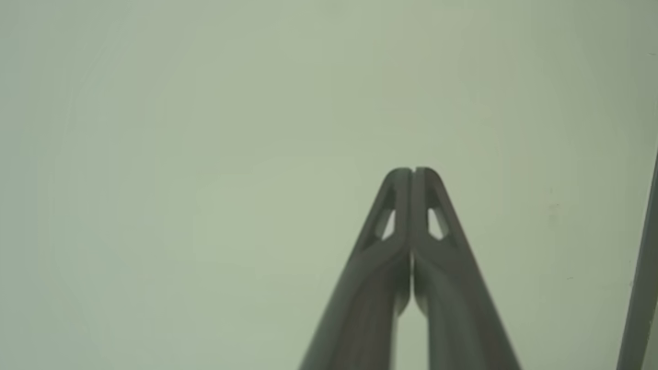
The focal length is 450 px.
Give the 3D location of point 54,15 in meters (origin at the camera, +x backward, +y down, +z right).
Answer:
(-0.566, -0.189, -0.298)

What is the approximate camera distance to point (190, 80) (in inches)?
23.31

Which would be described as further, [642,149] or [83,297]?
[83,297]

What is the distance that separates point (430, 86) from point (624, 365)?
681mm

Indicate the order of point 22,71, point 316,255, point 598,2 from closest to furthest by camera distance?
point 598,2 < point 22,71 < point 316,255

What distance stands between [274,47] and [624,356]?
820 mm

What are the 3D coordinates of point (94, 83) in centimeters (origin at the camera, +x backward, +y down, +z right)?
(-59.9, -12.1, -27.0)

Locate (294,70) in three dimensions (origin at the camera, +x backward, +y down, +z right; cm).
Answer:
(-57.9, -14.1, -4.1)

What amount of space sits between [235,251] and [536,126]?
468 mm

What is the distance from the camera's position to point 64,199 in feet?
2.202

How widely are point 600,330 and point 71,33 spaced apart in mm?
907

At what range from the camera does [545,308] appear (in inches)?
28.97

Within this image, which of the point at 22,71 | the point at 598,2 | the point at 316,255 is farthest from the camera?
the point at 316,255

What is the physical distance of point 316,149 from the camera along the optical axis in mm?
628

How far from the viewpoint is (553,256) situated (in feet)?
2.256

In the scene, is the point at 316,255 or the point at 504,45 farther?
the point at 316,255

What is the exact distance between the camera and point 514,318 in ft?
2.453

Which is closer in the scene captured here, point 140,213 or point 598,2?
point 598,2

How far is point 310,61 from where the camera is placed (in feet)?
1.877

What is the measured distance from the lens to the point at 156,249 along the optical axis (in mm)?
706

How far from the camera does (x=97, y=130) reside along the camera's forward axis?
2.056ft

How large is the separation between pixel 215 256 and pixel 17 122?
11.30 inches

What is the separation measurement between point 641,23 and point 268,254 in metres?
0.613
